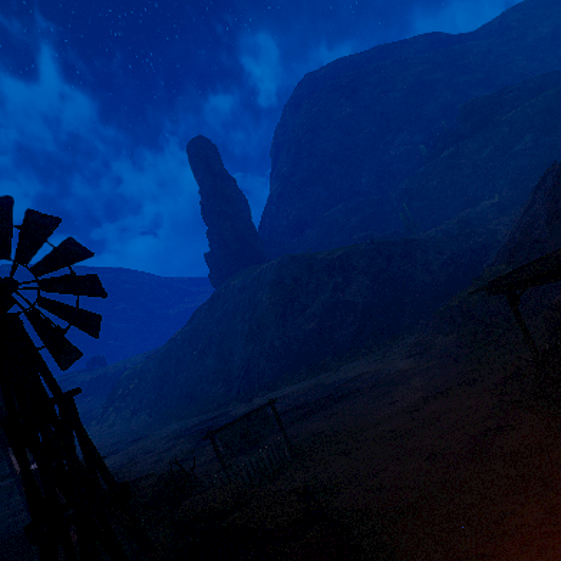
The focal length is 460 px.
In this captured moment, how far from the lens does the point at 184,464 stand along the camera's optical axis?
83.6ft

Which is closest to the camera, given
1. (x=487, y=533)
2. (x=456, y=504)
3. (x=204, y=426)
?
(x=487, y=533)

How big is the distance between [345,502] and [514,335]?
43.3ft

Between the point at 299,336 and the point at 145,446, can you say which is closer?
the point at 145,446

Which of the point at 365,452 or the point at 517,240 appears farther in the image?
the point at 517,240

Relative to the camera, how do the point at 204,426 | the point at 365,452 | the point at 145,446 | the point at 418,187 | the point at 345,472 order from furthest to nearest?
1. the point at 418,187
2. the point at 145,446
3. the point at 204,426
4. the point at 365,452
5. the point at 345,472

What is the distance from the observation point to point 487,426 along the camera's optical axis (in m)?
13.0

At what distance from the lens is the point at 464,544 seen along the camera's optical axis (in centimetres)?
817

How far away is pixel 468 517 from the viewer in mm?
9001

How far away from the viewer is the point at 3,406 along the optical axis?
2218 centimetres

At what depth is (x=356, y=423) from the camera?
18.8m

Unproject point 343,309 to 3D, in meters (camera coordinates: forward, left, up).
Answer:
(44.82, -6.23, -2.92)

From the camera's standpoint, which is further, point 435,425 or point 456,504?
point 435,425

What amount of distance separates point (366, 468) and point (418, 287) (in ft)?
105

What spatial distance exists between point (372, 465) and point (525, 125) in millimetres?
64386

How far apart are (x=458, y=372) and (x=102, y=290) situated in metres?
17.2

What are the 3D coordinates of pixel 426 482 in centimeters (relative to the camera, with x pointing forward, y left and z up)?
(1120, -366, -507)

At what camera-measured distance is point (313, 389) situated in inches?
1261

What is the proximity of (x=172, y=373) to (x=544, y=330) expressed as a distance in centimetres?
5195

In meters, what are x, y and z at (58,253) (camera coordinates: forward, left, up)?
(7.17, 3.45, 0.41)

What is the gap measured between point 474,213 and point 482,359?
4312 centimetres

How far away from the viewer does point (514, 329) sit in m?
23.8

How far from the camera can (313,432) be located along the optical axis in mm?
20337
